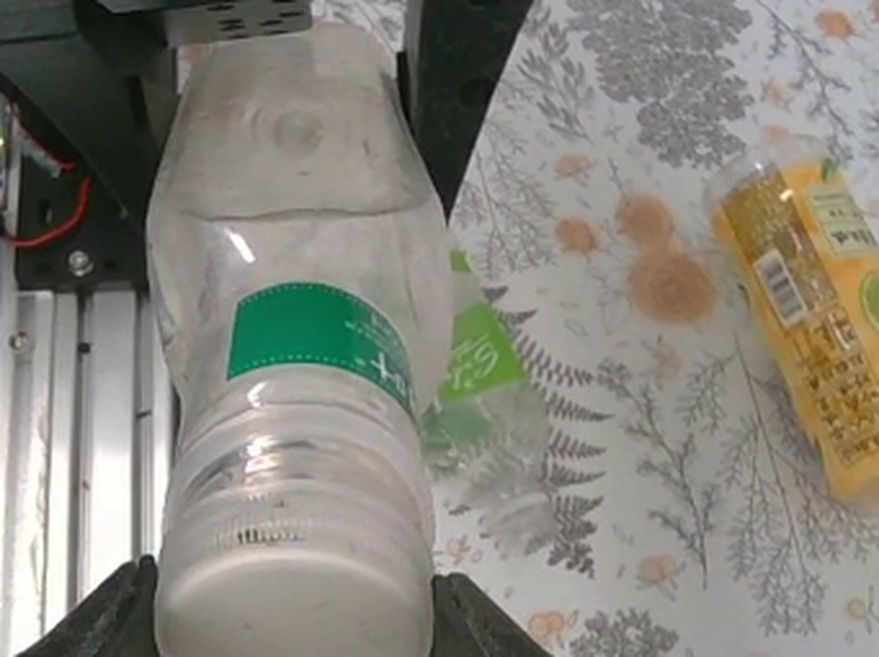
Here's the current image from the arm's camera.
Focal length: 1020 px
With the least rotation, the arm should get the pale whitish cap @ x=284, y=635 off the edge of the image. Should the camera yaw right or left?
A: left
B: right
B
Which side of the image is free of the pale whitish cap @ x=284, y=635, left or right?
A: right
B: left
A
